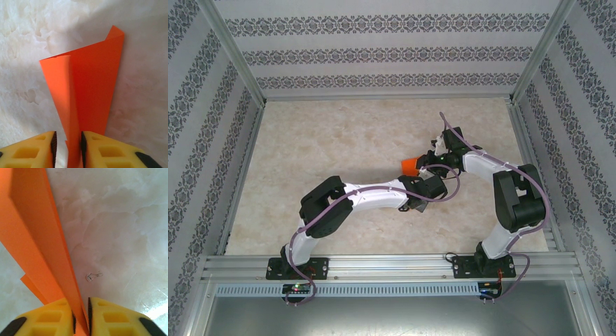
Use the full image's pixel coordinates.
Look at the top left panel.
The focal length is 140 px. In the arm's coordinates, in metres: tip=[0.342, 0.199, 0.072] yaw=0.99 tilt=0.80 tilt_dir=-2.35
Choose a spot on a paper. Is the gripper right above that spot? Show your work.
Paper: pixel (89, 80)
Spot straight below the gripper: (108, 111)
Gap right in the picture ≈ -0.012 m
Gap up in the picture ≈ 0.031 m
Picture right, in the arm's axes = (cos(yaw), sin(yaw)) = (cos(0.99), sin(0.99)) = (0.549, 0.836)
Picture up, in the arm's axes = (-sin(yaw), cos(yaw)) = (-0.836, 0.549)
Move = gap right * picture right + gap up * picture up = -0.012 * (0.549, 0.836) + 0.031 * (-0.836, 0.549) = (-0.033, 0.007) m
Target = tip + move = (0.342, 0.199) + (-0.033, 0.007) = (0.309, 0.206) m
Distance to move = sqrt((-0.033)^2 + 0.007^2) = 0.034 m
Lined up (within 0.02 m)? 0.034 >= 0.02, so no
